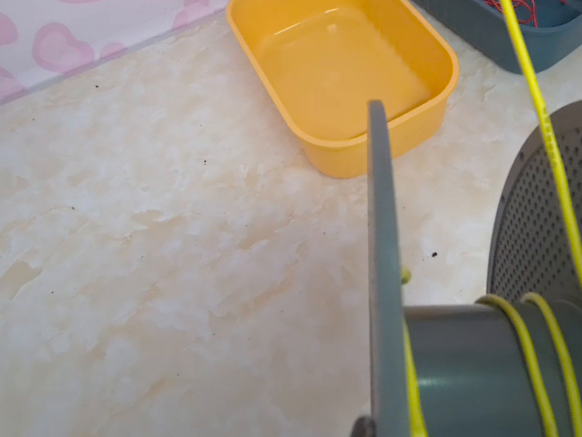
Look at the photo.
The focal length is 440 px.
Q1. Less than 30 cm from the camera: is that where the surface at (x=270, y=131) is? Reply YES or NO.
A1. NO

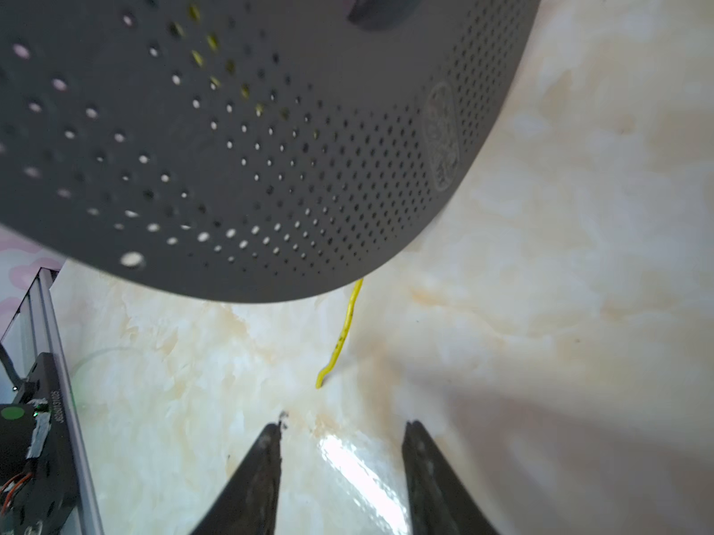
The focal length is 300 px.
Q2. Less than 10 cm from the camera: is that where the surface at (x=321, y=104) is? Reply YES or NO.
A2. YES

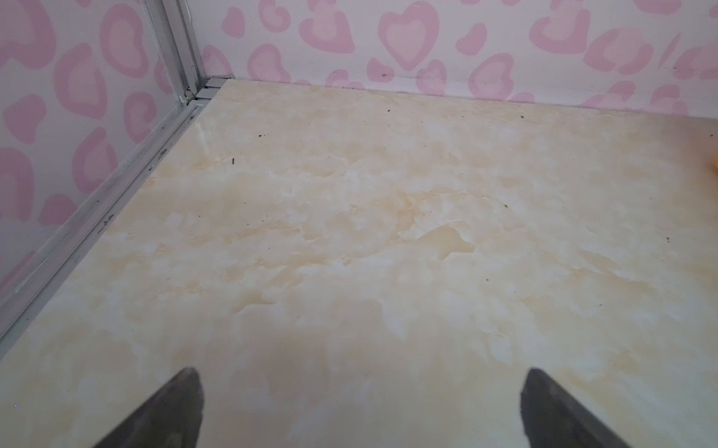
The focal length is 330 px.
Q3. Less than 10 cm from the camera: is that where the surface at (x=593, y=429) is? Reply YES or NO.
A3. YES

